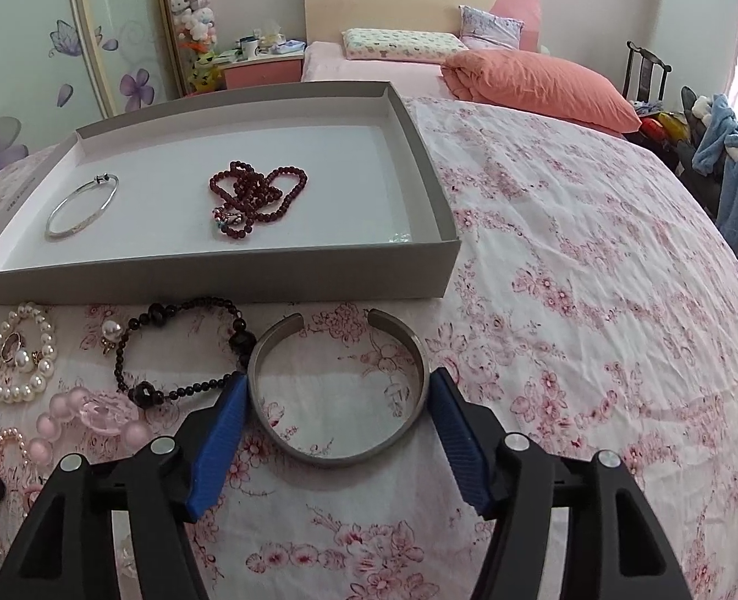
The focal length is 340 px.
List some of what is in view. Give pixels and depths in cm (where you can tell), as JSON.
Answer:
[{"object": "black bead bracelet", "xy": [181, 349]}, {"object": "separate pearl earring", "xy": [110, 331], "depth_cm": 12.1}, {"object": "white pearl bracelet", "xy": [24, 354]}, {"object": "heaped dark red bead strand", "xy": [258, 195]}, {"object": "shallow grey tray", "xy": [209, 278], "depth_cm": 12.5}, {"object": "thin silver bangle", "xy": [82, 207]}]

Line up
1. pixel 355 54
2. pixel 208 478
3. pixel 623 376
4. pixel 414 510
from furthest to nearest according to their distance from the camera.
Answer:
pixel 355 54, pixel 623 376, pixel 414 510, pixel 208 478

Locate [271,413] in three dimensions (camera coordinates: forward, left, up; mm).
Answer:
(116, 35, -42)

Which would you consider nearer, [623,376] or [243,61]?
[623,376]

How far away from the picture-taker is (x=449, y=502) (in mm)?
99

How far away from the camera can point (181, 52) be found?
1.396 metres

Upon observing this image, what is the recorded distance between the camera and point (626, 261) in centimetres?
17.7

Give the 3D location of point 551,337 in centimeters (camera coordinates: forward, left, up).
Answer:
(14.1, -8.5, -1.8)

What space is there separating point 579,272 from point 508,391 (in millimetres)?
92

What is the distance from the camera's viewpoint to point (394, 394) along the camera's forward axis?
0.124 m

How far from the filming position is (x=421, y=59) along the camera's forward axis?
1354 mm

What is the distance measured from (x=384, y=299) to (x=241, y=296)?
61mm

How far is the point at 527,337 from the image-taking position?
14.1 centimetres

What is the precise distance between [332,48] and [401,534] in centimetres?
199.0

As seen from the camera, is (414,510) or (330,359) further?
(330,359)

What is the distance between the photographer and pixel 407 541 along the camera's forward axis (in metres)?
0.091

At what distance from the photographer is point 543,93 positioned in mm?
831

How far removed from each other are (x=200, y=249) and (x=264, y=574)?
15.3 cm
